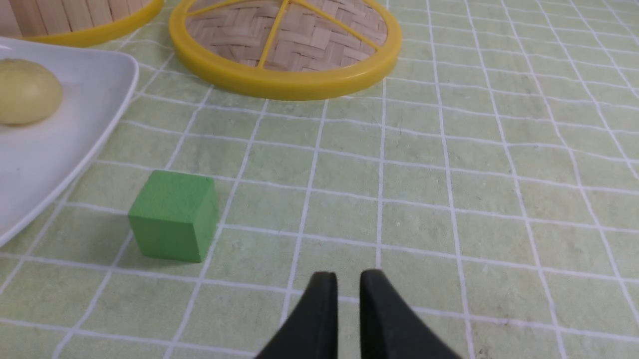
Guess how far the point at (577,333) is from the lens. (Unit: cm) Looks like 24.3 centimeters.
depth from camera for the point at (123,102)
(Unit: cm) It's roughly 31.6 centimeters from the lens.
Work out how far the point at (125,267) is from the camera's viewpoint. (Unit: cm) It's roughly 24.9 centimeters from the lens.
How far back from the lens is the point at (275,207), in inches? It's roughly 11.4 inches from the lens.
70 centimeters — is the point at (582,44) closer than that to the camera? Yes.
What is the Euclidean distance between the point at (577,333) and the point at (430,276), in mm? ~81 millimeters
